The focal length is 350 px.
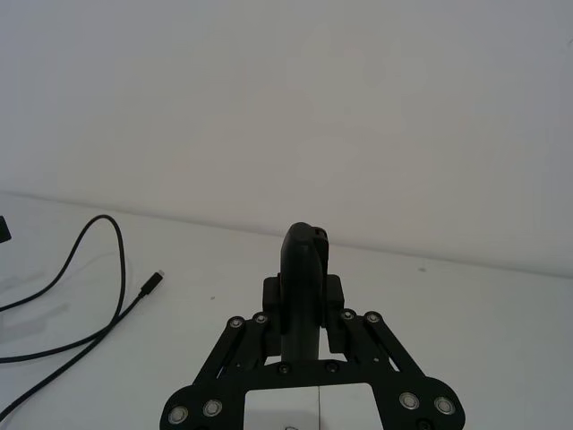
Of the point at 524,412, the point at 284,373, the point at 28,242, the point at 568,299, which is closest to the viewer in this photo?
the point at 284,373

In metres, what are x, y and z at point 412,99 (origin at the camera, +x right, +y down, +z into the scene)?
(0.152, -0.138, 0.420)

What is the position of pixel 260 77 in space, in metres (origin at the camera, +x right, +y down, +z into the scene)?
(-0.031, -0.176, 0.448)

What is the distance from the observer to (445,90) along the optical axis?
407mm

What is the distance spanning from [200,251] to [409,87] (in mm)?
341

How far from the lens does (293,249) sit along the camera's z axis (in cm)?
15.1

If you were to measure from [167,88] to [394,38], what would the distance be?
30.0 centimetres

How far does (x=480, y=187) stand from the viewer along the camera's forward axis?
0.447m

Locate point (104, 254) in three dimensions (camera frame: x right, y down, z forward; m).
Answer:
(-0.245, 0.054, 0.477)

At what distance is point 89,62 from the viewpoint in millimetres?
494

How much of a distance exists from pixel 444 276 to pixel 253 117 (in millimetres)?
317

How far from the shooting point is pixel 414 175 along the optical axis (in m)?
0.462

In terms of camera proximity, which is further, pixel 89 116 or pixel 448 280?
pixel 89 116

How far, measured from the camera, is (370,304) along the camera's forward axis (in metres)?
0.389

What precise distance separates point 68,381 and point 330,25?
1.482 feet

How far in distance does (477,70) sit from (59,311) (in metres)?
0.536

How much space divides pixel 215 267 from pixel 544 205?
421 mm

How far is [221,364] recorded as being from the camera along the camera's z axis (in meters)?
0.126

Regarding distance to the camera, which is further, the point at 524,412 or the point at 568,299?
the point at 568,299

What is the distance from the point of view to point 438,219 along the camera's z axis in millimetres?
482

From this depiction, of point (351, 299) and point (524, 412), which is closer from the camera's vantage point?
point (524, 412)

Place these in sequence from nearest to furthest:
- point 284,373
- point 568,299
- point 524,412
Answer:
point 284,373
point 524,412
point 568,299

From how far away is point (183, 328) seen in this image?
0.366 meters
